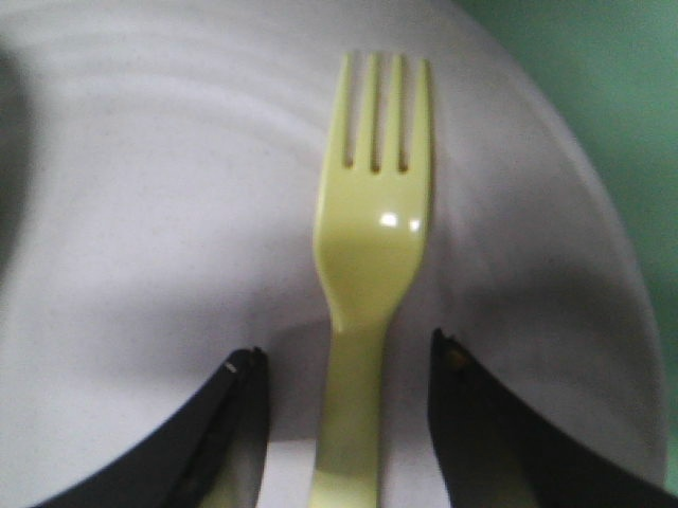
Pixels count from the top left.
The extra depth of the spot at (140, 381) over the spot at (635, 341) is 3 cm.
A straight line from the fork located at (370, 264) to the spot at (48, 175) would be 8 cm long.
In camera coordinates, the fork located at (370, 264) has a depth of 12 cm.
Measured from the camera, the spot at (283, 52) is 12 cm away.
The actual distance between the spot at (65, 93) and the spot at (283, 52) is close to 5 cm.
